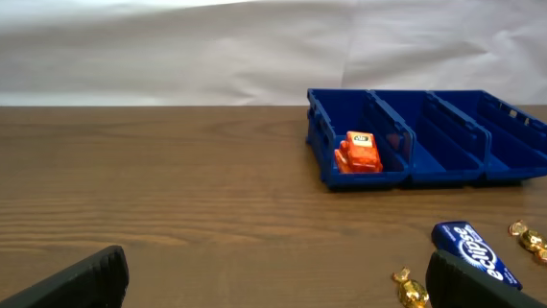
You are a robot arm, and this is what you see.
Q1. In the actual world, point column 61, row 232 is how far from point column 205, row 1? Report lengths in centimeters.
A1. 40.1

Q2. If you stretched a string from point column 77, row 242 straight to point column 199, row 127, how long would it be? Report lengths in centimeters.
A2. 27.4

Q3. 77 cm: is point column 477, row 226 farther than that from the camera? (yes/no)
A3. no

Q4. How far into the scene is point column 205, row 1, counting from the camera? Report lengths in centimeters.
A4. 51.2

